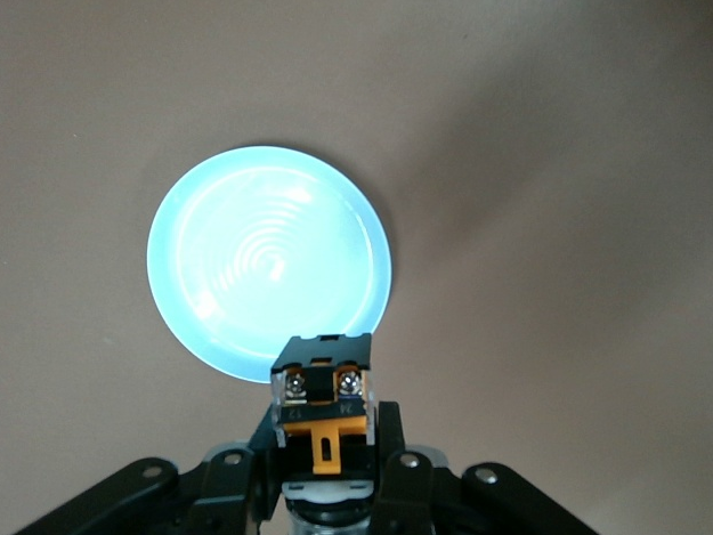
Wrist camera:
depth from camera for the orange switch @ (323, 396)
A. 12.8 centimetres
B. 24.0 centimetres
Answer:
A.
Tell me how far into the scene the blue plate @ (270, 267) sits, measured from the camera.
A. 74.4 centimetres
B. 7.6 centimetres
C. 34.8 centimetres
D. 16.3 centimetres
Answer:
C.
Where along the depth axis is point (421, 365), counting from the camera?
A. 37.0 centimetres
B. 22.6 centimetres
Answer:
A.
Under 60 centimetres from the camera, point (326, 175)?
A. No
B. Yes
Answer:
B.
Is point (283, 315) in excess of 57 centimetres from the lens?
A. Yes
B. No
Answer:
B.
